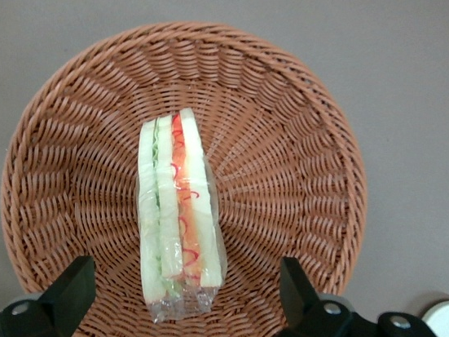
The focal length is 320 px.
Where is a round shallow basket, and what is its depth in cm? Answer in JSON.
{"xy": [279, 140], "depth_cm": 29.4}
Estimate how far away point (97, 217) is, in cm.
29.1
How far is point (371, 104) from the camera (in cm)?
30.8
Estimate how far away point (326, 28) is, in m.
0.302
